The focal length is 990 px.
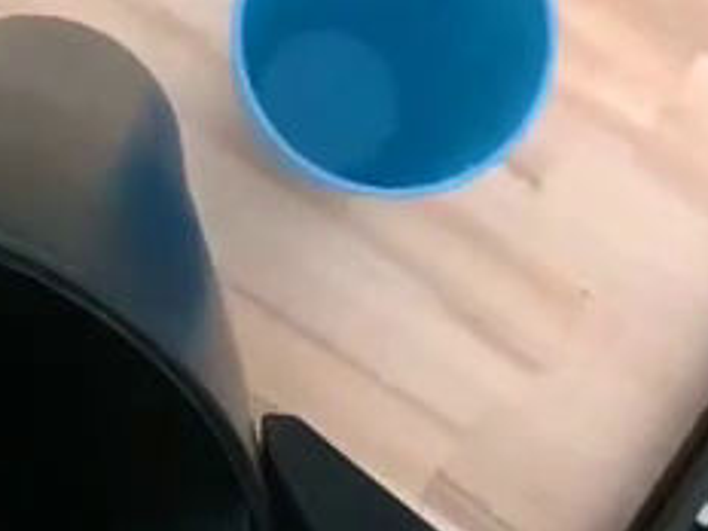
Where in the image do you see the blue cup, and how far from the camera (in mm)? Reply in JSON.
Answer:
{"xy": [392, 28], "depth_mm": 335}

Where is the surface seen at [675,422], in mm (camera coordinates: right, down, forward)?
(111, 56, 374)

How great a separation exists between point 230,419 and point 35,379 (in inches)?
3.40

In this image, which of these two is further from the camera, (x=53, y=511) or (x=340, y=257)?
(x=340, y=257)

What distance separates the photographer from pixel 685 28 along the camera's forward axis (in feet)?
1.245

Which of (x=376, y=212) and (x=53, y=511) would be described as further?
(x=376, y=212)

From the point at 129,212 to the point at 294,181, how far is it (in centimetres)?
24.5

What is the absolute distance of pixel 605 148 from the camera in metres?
0.371

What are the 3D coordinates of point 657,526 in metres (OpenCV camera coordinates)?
(0.100, 0.089, 0.357)

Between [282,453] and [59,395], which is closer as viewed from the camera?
[282,453]

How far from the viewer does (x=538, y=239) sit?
365 mm

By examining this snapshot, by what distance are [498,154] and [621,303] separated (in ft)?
0.446

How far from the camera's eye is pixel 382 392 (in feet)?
1.158

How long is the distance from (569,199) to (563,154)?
0.016 m

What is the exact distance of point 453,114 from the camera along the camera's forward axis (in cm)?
30.6

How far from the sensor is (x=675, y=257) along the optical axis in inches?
14.77

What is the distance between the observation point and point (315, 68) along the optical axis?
0.349 metres

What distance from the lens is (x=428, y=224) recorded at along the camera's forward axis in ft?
1.172
